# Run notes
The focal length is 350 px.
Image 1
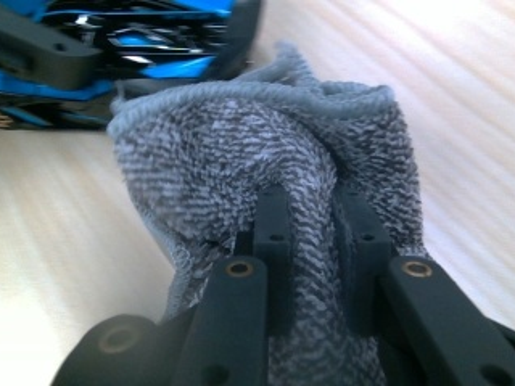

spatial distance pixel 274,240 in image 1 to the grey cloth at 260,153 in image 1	2.5 cm.
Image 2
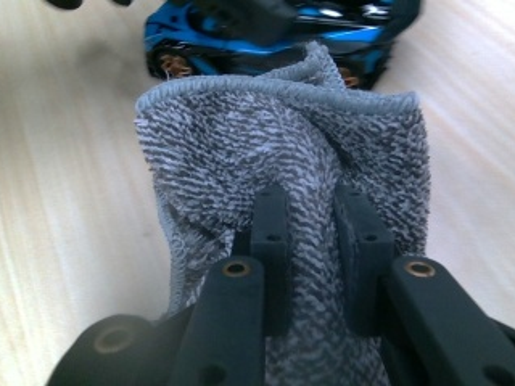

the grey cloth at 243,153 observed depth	8.9 cm.
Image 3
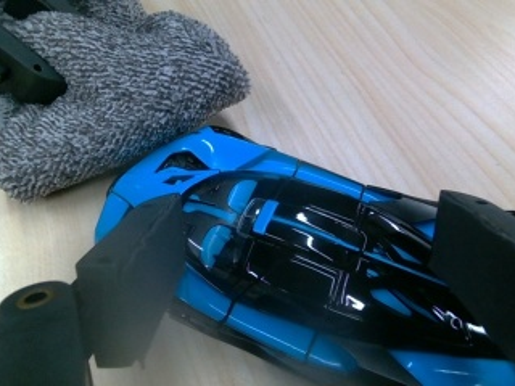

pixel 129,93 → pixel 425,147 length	12.8 cm.
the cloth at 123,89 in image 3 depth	13.5 cm.
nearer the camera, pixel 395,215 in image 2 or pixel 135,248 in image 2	Pixel 395,215 in image 2.
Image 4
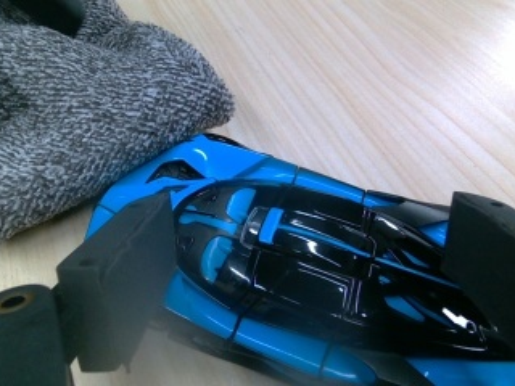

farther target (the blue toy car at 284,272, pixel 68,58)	Pixel 68,58.
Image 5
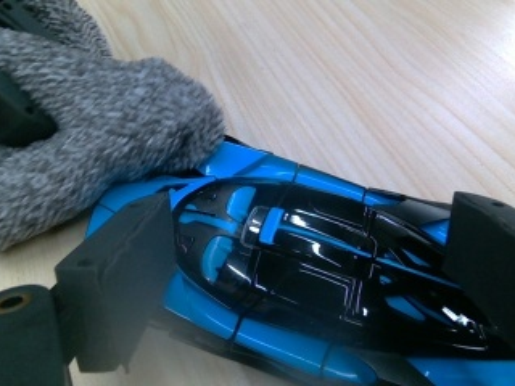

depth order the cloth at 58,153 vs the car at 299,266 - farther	The cloth.
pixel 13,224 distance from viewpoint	11.8 cm.
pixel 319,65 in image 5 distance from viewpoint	19.1 cm.
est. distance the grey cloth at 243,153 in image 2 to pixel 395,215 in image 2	4.2 cm.
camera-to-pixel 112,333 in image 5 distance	6.3 cm.
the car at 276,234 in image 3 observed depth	10.2 cm.
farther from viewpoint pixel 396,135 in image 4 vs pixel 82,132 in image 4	Pixel 396,135 in image 4.
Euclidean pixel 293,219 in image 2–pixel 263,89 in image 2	3.6 cm.
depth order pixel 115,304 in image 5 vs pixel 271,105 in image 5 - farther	Pixel 271,105 in image 5.
